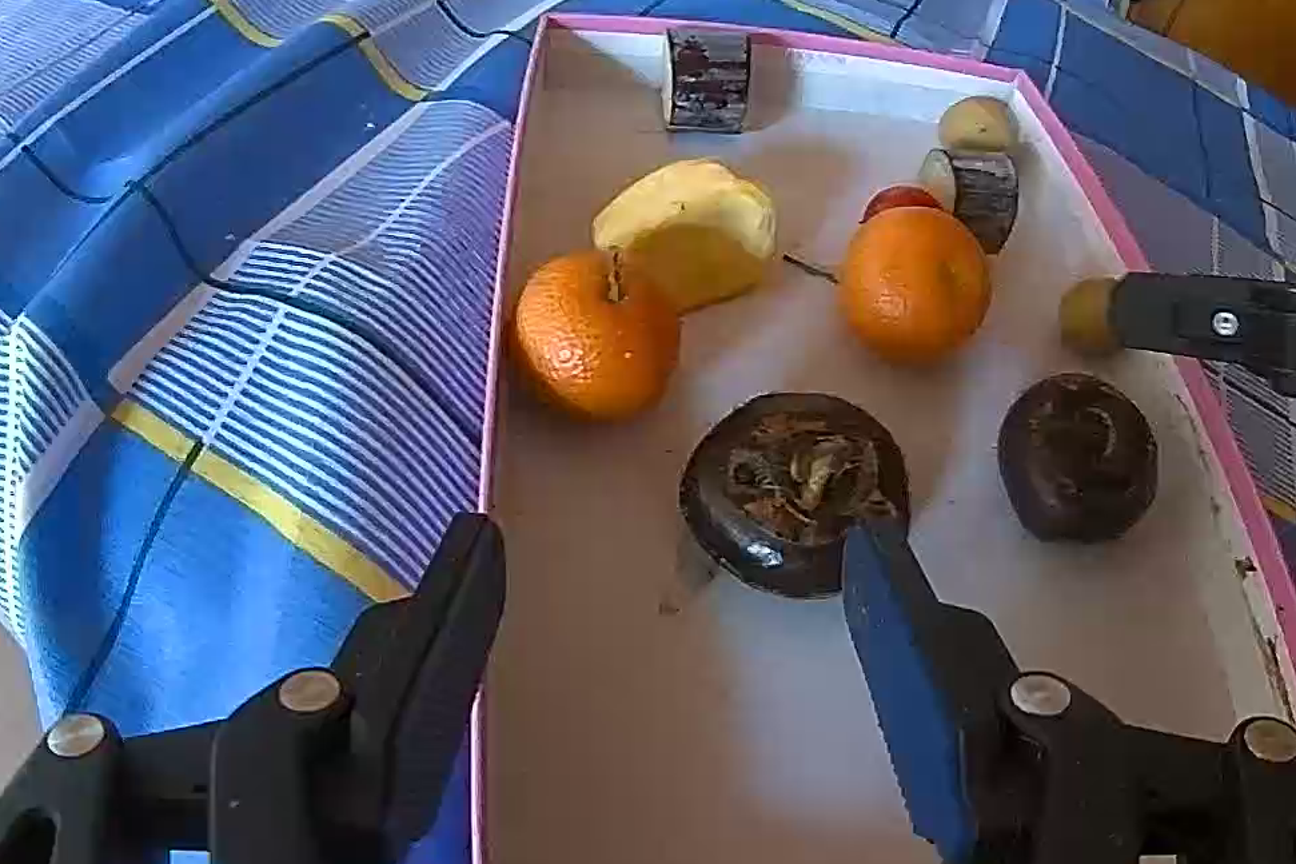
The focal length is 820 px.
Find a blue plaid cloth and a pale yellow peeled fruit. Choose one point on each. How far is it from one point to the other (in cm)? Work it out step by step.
Blue plaid cloth: pixel (131, 130), depth ≈ 25.1 cm
Pale yellow peeled fruit: pixel (694, 226), depth ≈ 21.6 cm
Difference in the image plane ≈ 21.1 cm
Depth difference = 25.1 − 21.6 = 3.5 cm
Straight-line distance = √(difference in the image plane² + depth difference²) = √(21.1² + 3.5²) = 21.4 cm
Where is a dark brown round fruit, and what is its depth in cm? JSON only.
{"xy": [1073, 444], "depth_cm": 18.1}
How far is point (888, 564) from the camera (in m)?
0.100
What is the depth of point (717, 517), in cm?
16.4
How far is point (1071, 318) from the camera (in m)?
0.230
